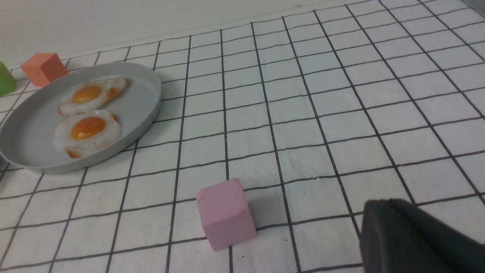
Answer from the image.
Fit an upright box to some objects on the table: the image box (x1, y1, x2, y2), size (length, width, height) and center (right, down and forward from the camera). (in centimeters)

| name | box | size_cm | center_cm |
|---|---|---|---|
| pink cube | [196, 178, 256, 251] | [3.4, 3.1, 3.7] | [-1.1, 6.0, 25.3] |

